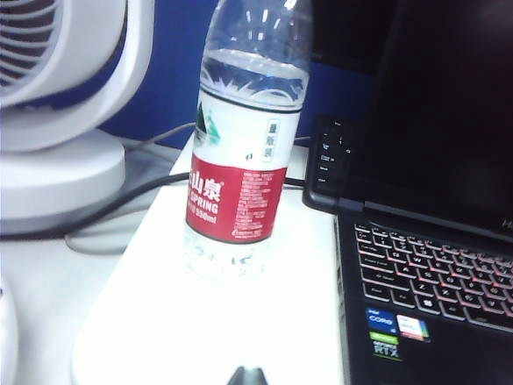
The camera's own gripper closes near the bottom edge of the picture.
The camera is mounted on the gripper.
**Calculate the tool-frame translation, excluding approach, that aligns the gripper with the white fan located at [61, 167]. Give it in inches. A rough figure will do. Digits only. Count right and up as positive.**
-7, -2

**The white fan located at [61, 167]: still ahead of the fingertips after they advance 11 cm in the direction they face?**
yes

